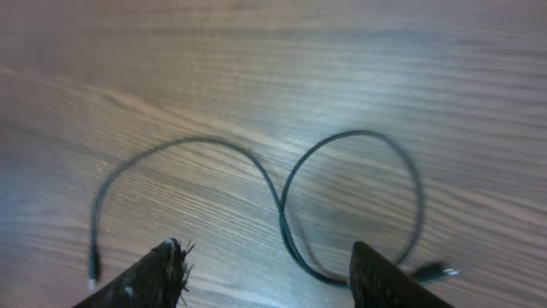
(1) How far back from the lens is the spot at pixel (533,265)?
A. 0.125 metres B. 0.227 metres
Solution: B
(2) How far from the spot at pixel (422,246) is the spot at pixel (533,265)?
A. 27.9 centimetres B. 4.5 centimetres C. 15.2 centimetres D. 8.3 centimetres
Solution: D
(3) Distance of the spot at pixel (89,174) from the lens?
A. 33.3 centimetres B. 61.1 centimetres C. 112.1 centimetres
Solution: A
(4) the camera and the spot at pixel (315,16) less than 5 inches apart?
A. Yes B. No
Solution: B
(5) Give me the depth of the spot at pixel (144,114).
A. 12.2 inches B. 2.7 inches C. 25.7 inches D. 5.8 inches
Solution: A
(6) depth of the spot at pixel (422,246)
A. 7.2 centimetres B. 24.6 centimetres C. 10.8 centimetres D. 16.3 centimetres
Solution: B
